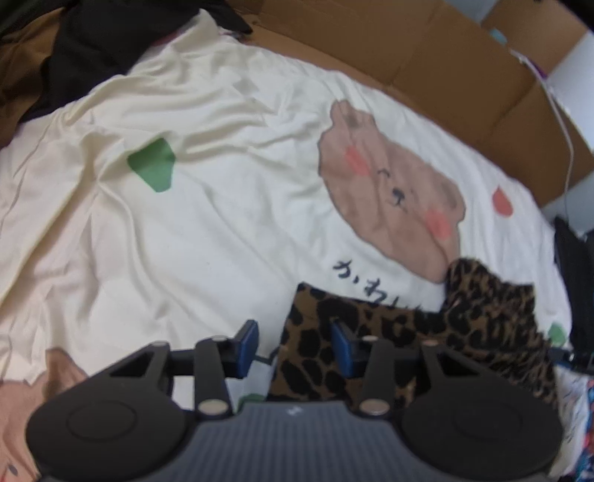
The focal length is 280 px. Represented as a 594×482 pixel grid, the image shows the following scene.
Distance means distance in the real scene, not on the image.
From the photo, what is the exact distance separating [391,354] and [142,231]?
0.167 meters

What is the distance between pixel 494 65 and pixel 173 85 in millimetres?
506

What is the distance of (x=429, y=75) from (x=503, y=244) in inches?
12.61

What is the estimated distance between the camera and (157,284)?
160 mm

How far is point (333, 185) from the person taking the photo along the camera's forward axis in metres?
0.236

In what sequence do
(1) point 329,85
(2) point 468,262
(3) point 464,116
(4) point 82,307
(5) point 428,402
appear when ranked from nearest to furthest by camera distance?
1. (5) point 428,402
2. (4) point 82,307
3. (2) point 468,262
4. (1) point 329,85
5. (3) point 464,116

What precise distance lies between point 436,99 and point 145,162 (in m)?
0.492

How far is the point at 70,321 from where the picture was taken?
0.130 metres

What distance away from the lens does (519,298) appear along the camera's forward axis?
20.2 centimetres

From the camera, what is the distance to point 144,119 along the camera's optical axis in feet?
0.648

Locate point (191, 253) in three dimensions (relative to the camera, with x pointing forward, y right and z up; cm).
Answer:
(17.4, -7.0, -0.1)

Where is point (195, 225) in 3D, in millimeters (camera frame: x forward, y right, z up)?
(182, -70, 18)

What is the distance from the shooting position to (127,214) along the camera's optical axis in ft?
0.541

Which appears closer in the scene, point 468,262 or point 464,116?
point 468,262

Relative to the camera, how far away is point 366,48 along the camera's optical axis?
0.379 meters

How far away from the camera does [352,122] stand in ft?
0.934

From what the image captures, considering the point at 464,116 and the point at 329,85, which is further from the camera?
the point at 464,116

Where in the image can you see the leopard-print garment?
(376, 331)
